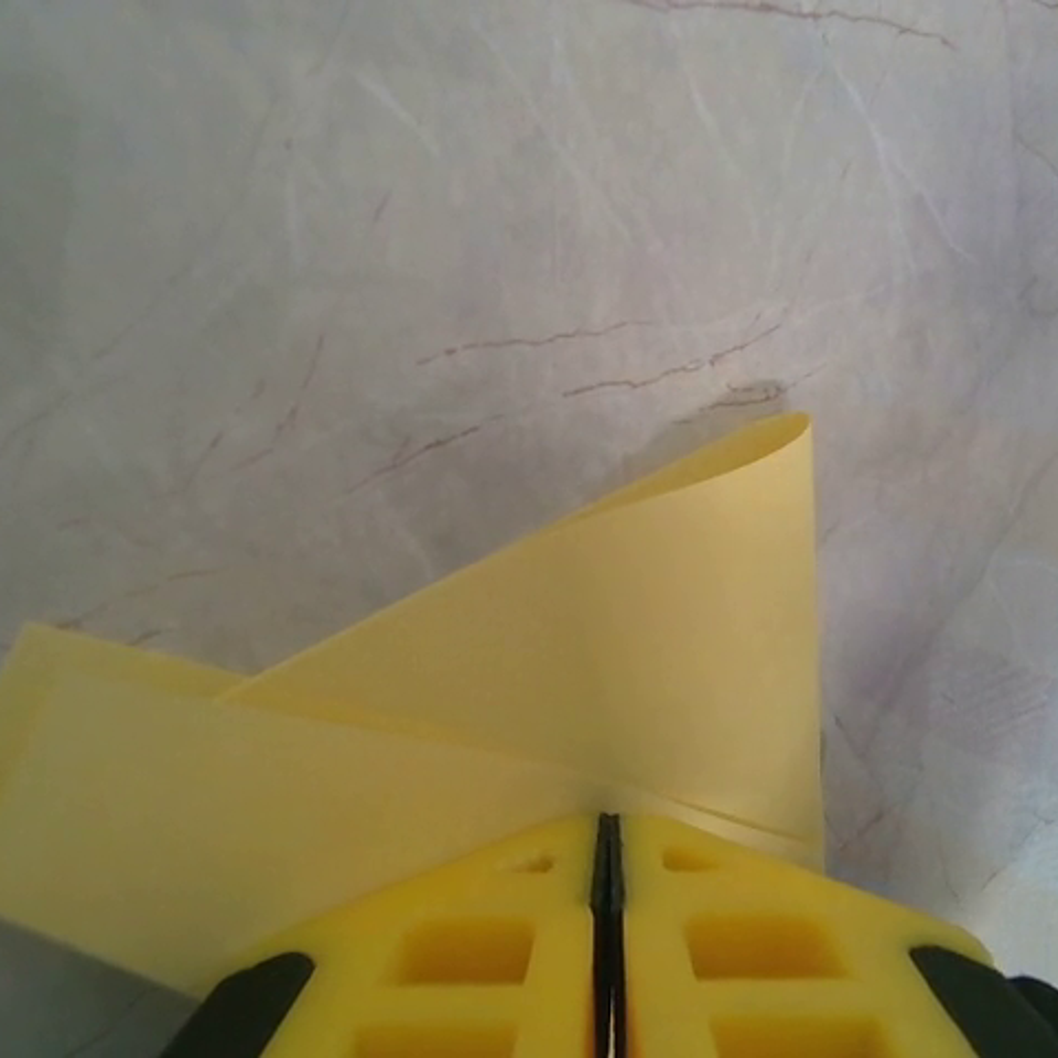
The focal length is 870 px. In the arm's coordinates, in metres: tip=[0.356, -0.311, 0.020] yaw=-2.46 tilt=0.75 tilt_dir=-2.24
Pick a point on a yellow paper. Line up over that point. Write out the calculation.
Yellow paper: pixel (166, 827)
Where the gripper would land: (596, 852)
Offset right in the image ≈ -0.041 m
Offset up in the image ≈ 0.024 m
Image right, in the arm's axes = (cos(yaw), sin(yaw)) = (cos(-2.46), sin(-2.46)) = (-0.777, -0.630)
Image up, in the arm's axes = (-sin(yaw), cos(yaw)) = (0.630, -0.777)
Move = offset right × image right + offset up × image up = -0.041 × (-0.777, -0.630) + 0.024 × (0.630, -0.777) = (0.047, 0.007) m
New position = tip + move = (0.356, -0.311) + (0.047, 0.007) = (0.403, -0.304) m
Distance to move = √(0.047² + 0.007²) = 0.048 m
Lined up before moving (within 0.02 m)? 0.048 ≥ 0.02, so no
